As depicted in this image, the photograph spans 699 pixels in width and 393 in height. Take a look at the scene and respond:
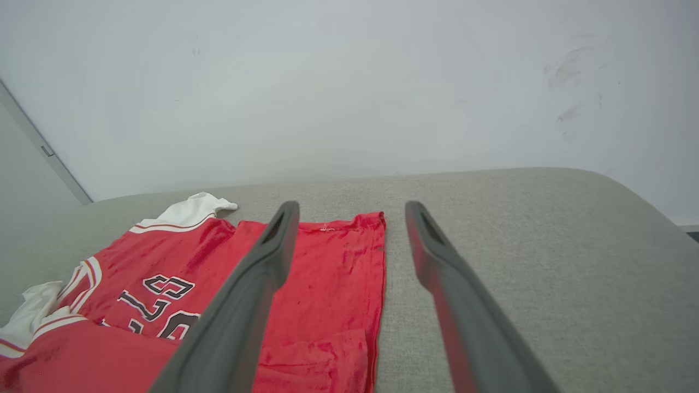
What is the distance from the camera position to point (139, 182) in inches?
32.21

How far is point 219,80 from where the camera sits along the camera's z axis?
1.955 feet

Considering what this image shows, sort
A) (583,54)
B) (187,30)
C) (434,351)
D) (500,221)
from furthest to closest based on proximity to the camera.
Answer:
(187,30)
(583,54)
(500,221)
(434,351)

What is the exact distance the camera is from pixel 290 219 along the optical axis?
9.4cm

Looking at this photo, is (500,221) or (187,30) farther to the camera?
(187,30)

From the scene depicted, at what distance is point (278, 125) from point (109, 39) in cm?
43.3

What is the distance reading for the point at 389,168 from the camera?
647 millimetres

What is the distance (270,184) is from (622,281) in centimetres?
49.8

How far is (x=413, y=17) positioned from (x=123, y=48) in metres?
0.649

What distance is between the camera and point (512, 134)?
559mm

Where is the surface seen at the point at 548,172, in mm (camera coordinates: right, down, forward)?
(316, -32, 412)

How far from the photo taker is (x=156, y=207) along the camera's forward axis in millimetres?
515

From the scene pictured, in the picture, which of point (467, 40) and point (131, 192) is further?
point (131, 192)

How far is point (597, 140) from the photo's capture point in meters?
0.534

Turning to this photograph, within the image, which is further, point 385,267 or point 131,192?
point 131,192

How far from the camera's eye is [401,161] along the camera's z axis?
2.077ft

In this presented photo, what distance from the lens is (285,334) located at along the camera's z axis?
231 mm

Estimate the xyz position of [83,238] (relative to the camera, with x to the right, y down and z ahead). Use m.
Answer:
(-0.464, 0.080, 0.449)

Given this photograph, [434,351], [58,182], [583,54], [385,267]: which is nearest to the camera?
[434,351]

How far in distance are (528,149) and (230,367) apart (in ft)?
2.222

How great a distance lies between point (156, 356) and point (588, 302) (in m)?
0.384

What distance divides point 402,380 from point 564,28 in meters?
0.604

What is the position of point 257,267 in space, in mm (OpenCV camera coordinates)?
(-26, 21, 76)
